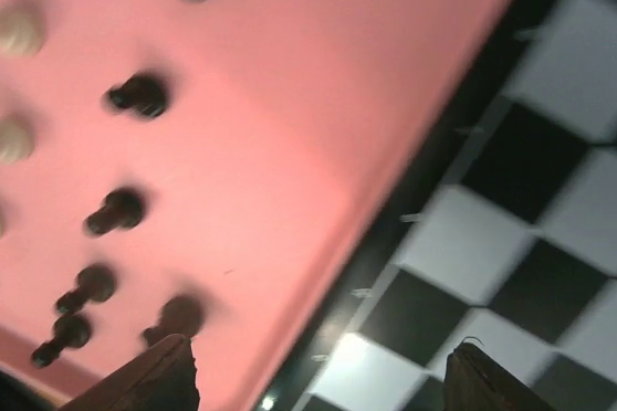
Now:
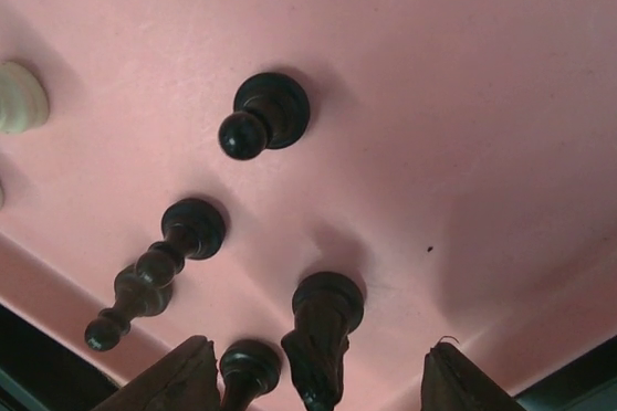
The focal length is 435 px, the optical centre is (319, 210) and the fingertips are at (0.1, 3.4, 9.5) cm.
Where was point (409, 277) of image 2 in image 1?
[222, 291]
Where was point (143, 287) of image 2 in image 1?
[70, 325]
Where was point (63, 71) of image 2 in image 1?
[13, 205]
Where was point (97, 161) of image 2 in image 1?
[35, 253]
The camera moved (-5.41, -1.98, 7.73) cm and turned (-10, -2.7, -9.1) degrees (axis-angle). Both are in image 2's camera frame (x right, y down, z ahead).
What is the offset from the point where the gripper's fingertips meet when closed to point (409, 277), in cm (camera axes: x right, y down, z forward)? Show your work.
Same point in image 1: (222, 291)
Lens distortion: small
With the camera's turn undone = (222, 291) rotated by (10, 2.7, 9.1) degrees = (239, 200)
Disparity in x = 239 - 409 = -170 px
Pixels from centre = 239 - 319 = -80 px
Depth = (focal length · move right - pixels from centre · move ahead) / disparity = (435 · (-5.41) - (-80) · 7.73) / (-170) = (-2353.35 - (-618.4)) / (-170) = -1734.95 / (-170) = 10.2 cm
Right of the camera = (x - centre x) · depth / focal length = (409 - 319) · 10.2 / 435 = 2.1 cm
Down from the camera = (y - centre y) · depth / focal length = (277 - 210) · 10.2 / 435 = 1.6 cm
From the fingertips = (right, down, depth) - fingertips = (2.1, 1.6, 10.2) - (0.1, 3.4, 9.5) = (2.0, -1.8, 0.7) cm
Is that point where the fingertips would close? maybe
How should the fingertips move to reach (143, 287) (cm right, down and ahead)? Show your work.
Same point in image 1: (70, 325)
Lens distortion: small
With the camera's turn undone = (70, 325) rotated by (10, 2.7, 9.1) degrees = (93, 208)
Disparity in y = 208 - 287 = -79 px
Pixels from centre = 208 - 210 = -2 px
Depth = (focal length · move down - pixels from centre · move ahead) / disparity = (435 · (-1.98) - (-2) · 7.73) / (-79) = (-861.3 - (-15.46)) / (-79) = -845.84 / (-79) = 10.7 cm
Right of the camera = (x - centre x) · depth / focal length = (143 - 319) · 10.7 / 435 = -4.3 cm
Down from the camera = (y - centre y) · depth / focal length = (287 - 210) · 10.7 / 435 = 1.9 cm
From the fingertips = (right, down, depth) - fingertips = (-4.3, 1.9, 10.7) - (0.1, 3.4, 9.5) = (-4.4, -1.5, 1.2) cm
Is that point where the fingertips would close? no
